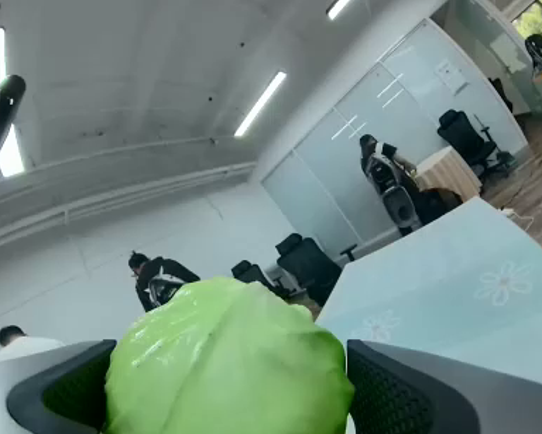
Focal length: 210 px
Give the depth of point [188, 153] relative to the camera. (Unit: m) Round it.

~3.7 metres.

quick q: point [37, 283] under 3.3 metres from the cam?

Yes.

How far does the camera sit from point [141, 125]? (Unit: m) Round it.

~2.7 metres.

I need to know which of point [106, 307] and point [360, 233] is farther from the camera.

Point [360, 233].

